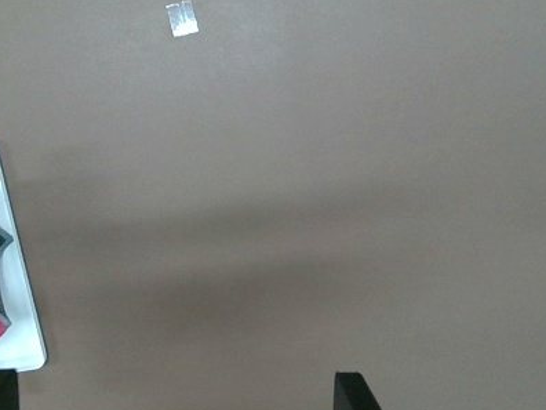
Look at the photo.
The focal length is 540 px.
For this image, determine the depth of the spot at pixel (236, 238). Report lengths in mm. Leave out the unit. 541
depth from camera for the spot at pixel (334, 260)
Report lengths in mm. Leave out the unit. 554
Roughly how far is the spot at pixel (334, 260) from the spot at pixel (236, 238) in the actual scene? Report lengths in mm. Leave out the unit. 101
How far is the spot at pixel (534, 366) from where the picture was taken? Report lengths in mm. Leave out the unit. 592
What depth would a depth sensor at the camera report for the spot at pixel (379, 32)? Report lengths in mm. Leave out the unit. 517
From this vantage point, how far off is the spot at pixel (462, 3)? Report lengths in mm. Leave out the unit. 519
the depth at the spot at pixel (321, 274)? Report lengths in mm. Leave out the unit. 555
